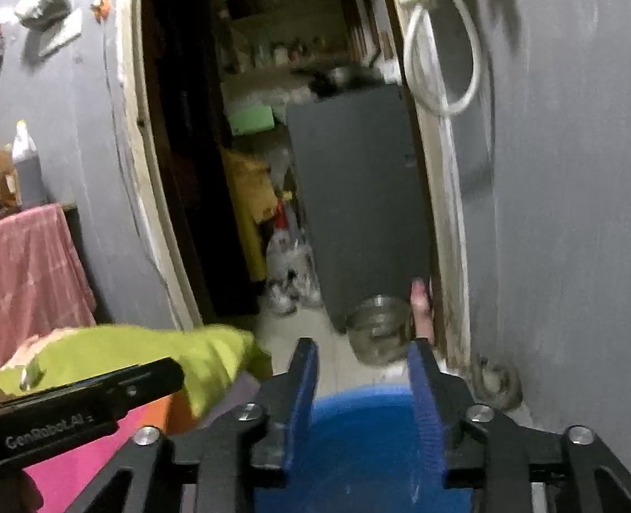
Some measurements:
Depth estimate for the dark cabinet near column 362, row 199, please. 114.4 centimeters
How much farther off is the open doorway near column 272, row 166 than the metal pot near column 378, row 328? 77.9 centimeters
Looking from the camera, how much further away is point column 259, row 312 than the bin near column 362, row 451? 127.8 centimeters
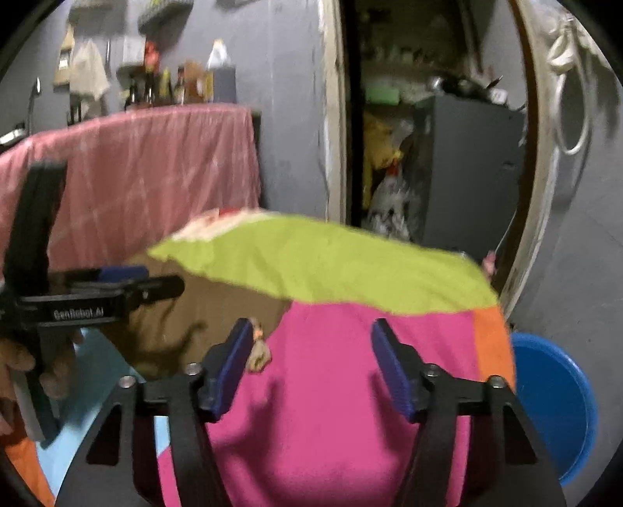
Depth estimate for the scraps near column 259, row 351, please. 16.6 centimeters
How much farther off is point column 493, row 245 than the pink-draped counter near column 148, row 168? 59.0 centimeters
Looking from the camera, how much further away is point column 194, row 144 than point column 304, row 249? 11.7 centimeters
